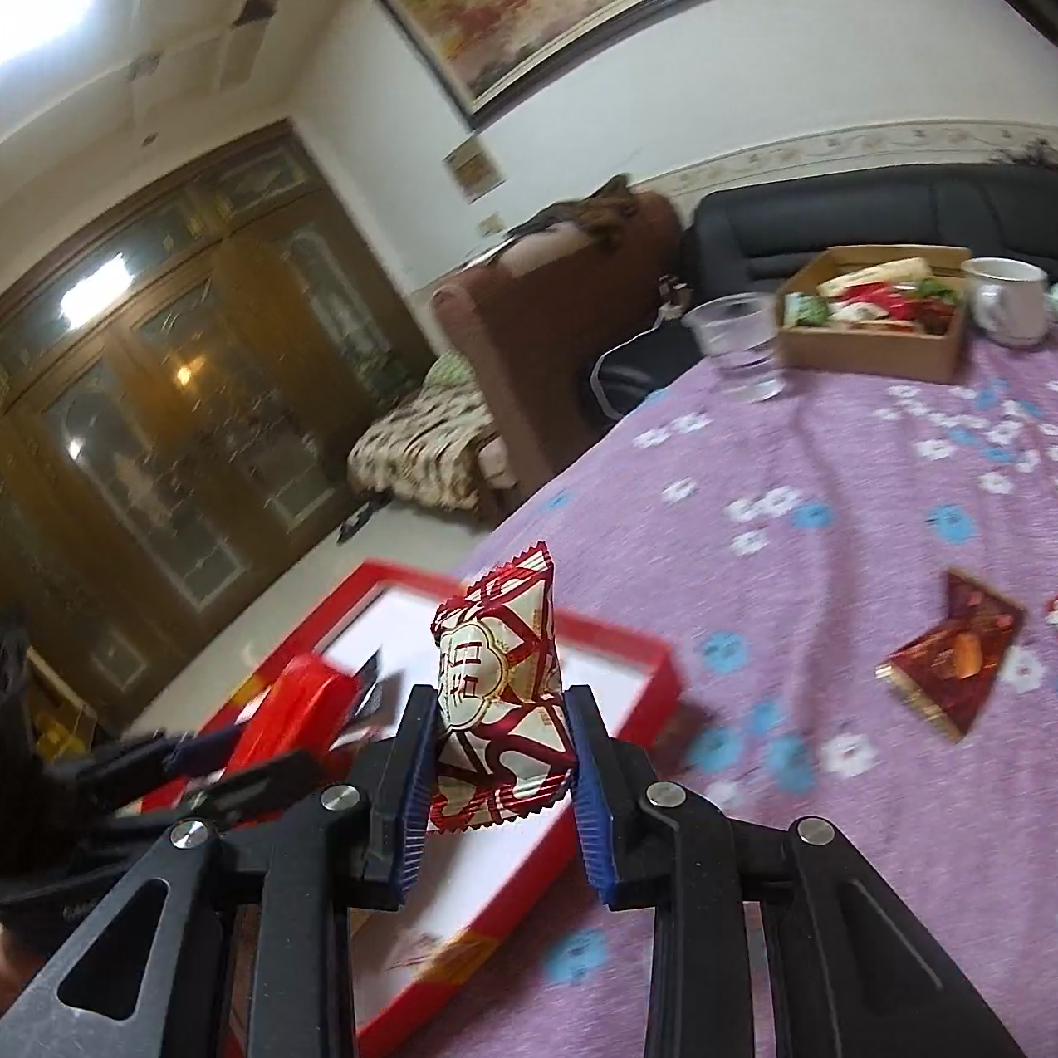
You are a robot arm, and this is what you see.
### In this photo, which way should my eyes move to go from the red flower-print snack packet at pixel (x=508, y=756) to the small dark red packet at pixel (x=923, y=673), left or right?
right

### Of the small dark red packet at pixel (x=923, y=673) and the red flower-print snack packet at pixel (x=508, y=756), how many sit further left in the photo than the red flower-print snack packet at pixel (x=508, y=756): none or one?
none

